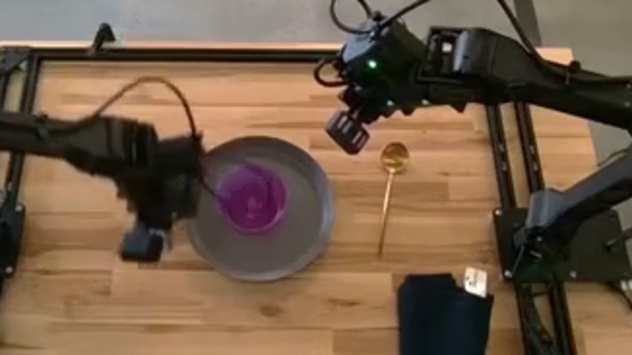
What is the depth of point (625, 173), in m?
0.741
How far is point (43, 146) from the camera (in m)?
0.743
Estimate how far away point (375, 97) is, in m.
0.786
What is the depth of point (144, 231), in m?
0.892
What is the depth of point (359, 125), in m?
0.793
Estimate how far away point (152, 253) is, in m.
0.874
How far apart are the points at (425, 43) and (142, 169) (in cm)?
37.7
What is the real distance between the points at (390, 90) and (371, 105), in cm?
5.4
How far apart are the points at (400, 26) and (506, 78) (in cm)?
12.3
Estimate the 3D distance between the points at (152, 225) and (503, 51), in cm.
53.5
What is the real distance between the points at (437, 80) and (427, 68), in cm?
1.9
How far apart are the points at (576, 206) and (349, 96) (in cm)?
34.3
